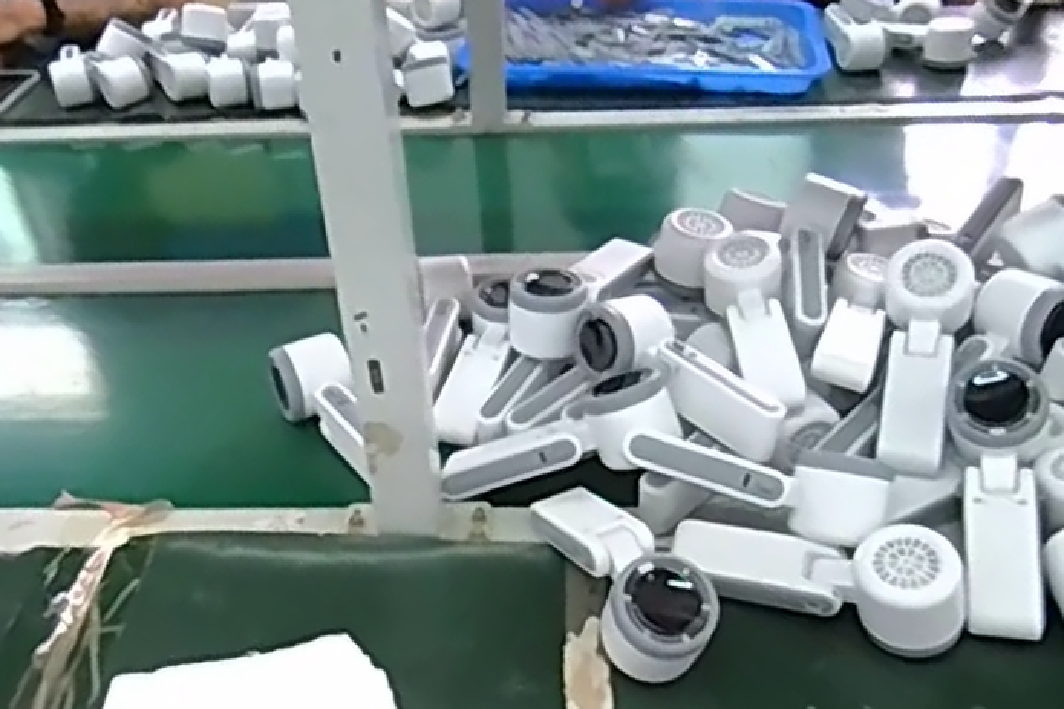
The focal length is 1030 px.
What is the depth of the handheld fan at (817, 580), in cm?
60.7
